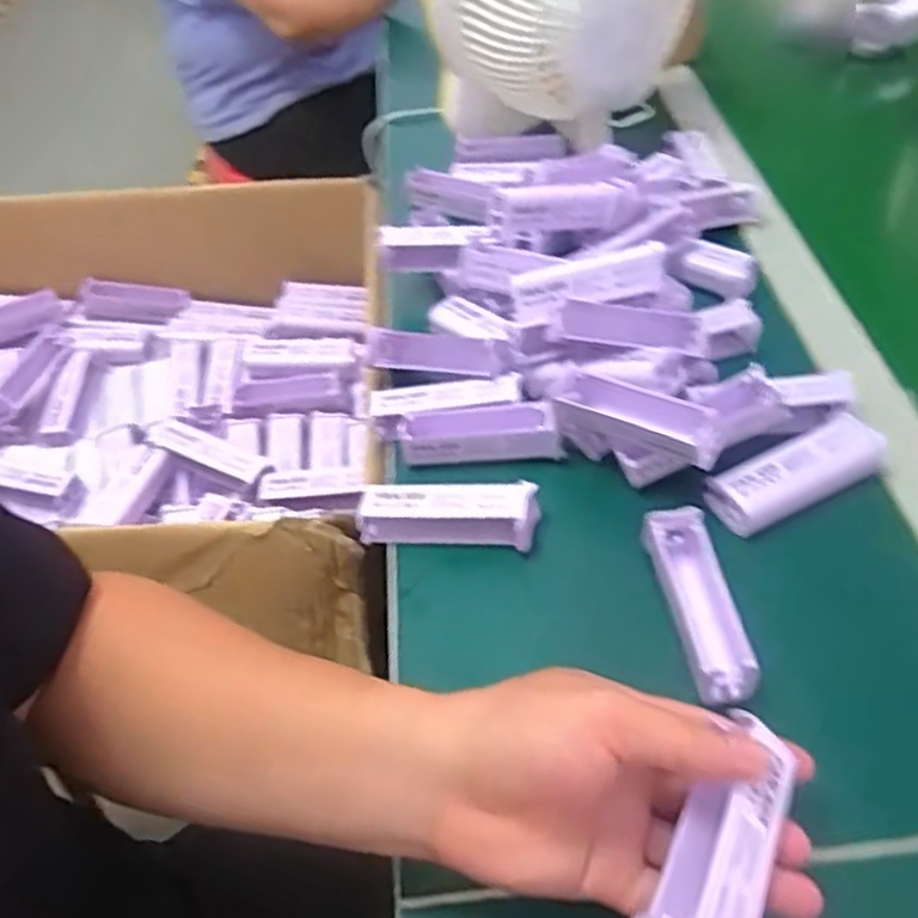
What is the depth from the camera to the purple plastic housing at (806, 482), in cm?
49.3
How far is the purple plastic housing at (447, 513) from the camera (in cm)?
50.0
